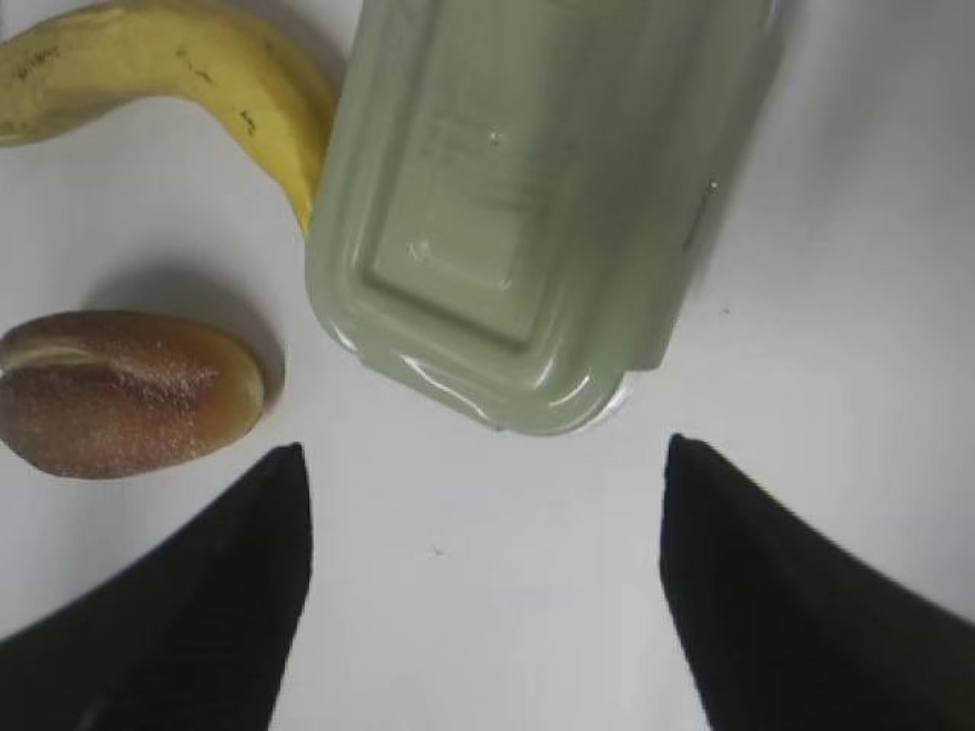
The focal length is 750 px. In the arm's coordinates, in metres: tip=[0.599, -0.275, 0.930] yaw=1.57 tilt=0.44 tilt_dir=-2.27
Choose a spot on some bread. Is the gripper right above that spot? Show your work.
Bread: pixel (110, 395)
Going straight down, the gripper lands at: (583, 388)
Gap right in the image ≈ -0.169 m
Gap up in the image ≈ -0.015 m
Image right, in the arm's axes = (cos(yaw), sin(yaw)) = (cos(1.57), sin(1.57)) = (0.001, 1.000)
Image up, in the arm's axes = (-sin(yaw), cos(yaw)) = (-1.000, 0.001)
Move = gap right * image right + gap up * image up = -0.169 * (0.001, 1.000) + (-0.015) * (-1.000, 0.001) = (0.015, -0.169) m
New position = tip + move = (0.599, -0.275) + (0.015, -0.169) = (0.614, -0.444) m
Length of the move = sqrt(0.015^2 + (-0.169)^2) = 0.170 m
Lined up (within 0.02 m)? 0.170 >= 0.02, so no
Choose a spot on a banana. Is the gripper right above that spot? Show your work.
Banana: pixel (93, 60)
Going straight down, the gripper lands at: (583, 388)
Gap right in the image ≈ -0.179 m
Gap up in the image ≈ 0.100 m
Image right, in the arm's axes = (cos(yaw), sin(yaw)) = (cos(1.57), sin(1.57)) = (0.001, 1.000)
Image up, in the arm's axes = (-sin(yaw), cos(yaw)) = (-1.000, 0.001)
Move = gap right * image right + gap up * image up = -0.179 * (0.001, 1.000) + 0.100 * (-1.000, 0.001) = (-0.100, -0.179) m
New position = tip + move = (0.599, -0.275) + (-0.100, -0.179) = (0.499, -0.454) m
Length of the move = sqrt((-0.100)^2 + (-0.179)^2) = 0.205 m
Lined up (within 0.02 m)? 0.205 >= 0.02, so no
